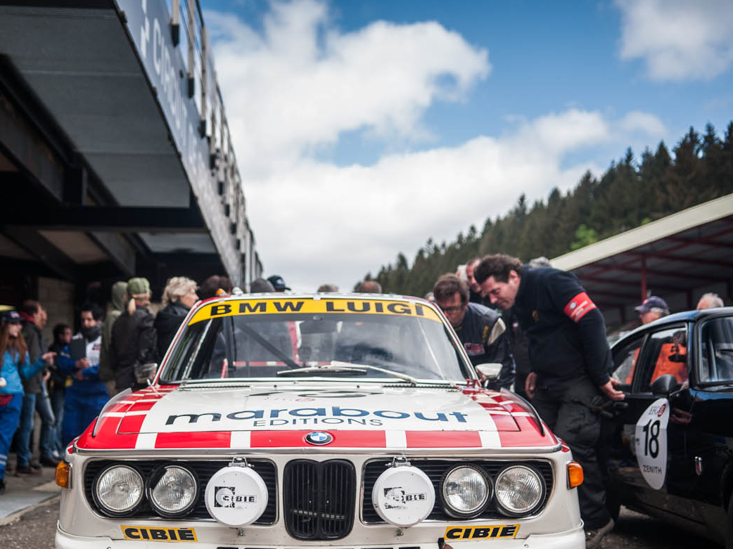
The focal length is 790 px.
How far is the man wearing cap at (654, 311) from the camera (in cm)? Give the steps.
Opposite edges: (638, 314), (666, 302)
Physical size ≈ 30.6 cm
Size in pixels = √((666 − 638)² + (314 − 302)²) = 30 px
Distance = focal length × physical size ÷ size in pixels = 790 × 30.6 ÷ 30 = 805.8 cm
